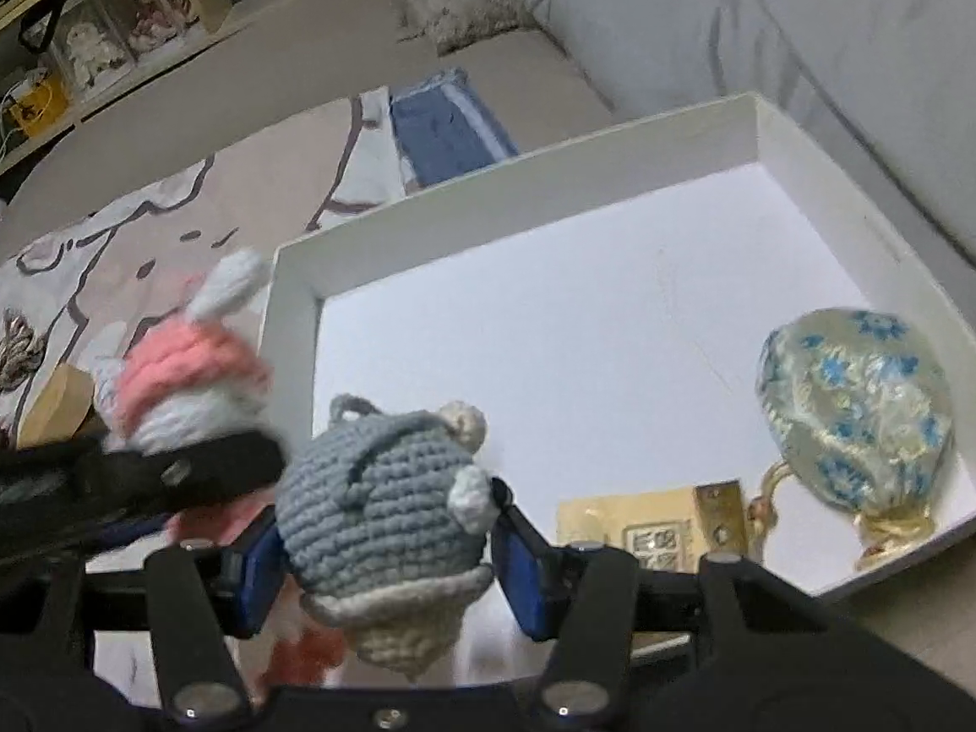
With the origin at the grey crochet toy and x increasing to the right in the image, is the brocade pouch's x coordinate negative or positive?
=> Positive
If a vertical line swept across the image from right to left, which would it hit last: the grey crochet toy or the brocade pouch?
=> The grey crochet toy
